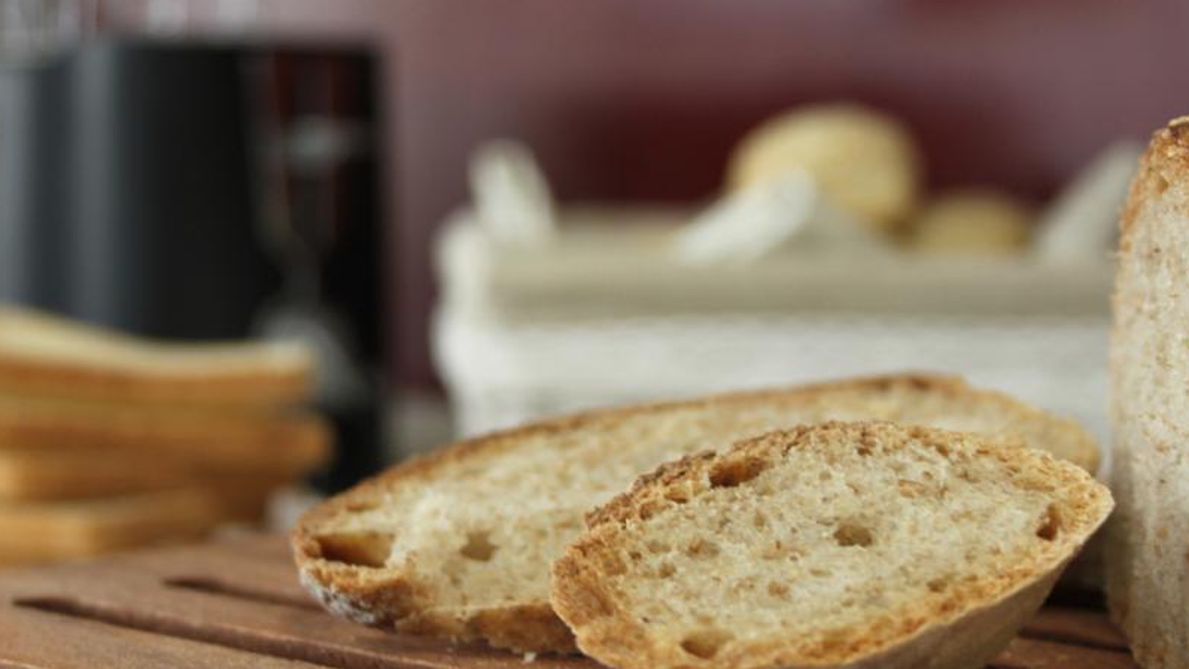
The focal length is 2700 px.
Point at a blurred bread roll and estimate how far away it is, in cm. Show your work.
Position in the image: (839, 160)
Edges: (744, 139), (920, 178)
Apparent size = √((920 - 744)² + (178 - 139)²) = 180 px
True size ≈ 6.2 cm
Depth = focal length × true size / apparent size = 2700 × 6.2 / 180 = 93.0 cm
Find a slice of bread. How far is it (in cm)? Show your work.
Position in the image: (568, 468)
Edges: (300, 571), (1075, 425)
Apparent size = √((1075 - 300)² + (571 - 425)²) = 789 px
True size ≈ 14.5 cm
Depth = focal length × true size / apparent size = 2700 × 14.5 / 789 = 49.6 cm
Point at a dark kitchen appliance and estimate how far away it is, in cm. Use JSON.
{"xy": [108, 197], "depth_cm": 96.6}
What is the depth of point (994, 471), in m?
0.433
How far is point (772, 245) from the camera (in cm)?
83.4
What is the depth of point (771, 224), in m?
0.836
